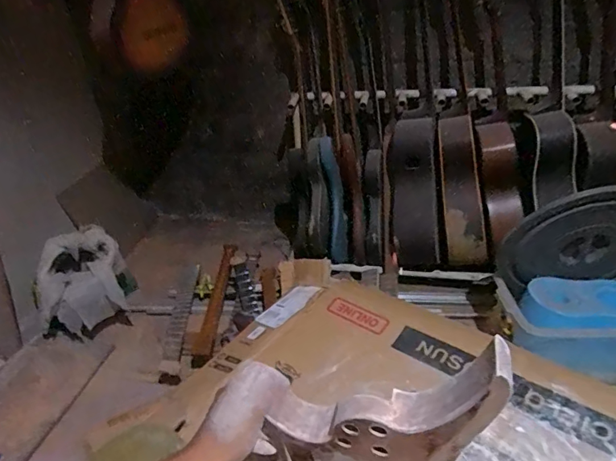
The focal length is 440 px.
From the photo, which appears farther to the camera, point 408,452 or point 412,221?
point 412,221

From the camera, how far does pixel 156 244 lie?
1.951 m

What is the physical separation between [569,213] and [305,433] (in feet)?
3.191

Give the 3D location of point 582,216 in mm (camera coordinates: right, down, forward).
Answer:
(687, -36, 1157)

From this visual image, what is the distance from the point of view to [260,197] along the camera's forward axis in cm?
194.3

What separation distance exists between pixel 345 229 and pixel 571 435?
3.325 feet

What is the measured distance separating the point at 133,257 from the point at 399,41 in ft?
4.515

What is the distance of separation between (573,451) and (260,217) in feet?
4.778

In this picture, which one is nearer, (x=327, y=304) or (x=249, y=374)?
(x=249, y=374)

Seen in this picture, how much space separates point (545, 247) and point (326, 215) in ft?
2.307

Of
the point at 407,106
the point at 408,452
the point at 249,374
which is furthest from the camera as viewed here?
the point at 407,106

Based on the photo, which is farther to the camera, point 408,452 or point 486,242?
point 486,242

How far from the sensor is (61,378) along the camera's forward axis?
1293mm

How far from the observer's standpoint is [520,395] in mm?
749

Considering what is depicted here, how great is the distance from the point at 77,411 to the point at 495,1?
1.735 m

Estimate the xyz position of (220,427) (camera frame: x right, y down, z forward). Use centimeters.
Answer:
(-8.5, 19.3, 42.5)

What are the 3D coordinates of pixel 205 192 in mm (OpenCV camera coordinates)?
(-472, -176, 1998)

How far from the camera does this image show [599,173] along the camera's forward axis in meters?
1.364

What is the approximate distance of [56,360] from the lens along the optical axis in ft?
4.396

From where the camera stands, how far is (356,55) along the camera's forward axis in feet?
4.862

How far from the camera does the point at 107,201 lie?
1.956 m

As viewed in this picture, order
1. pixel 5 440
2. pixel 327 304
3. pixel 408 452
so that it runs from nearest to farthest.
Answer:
1. pixel 408 452
2. pixel 327 304
3. pixel 5 440

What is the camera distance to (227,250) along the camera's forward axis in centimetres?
164.1
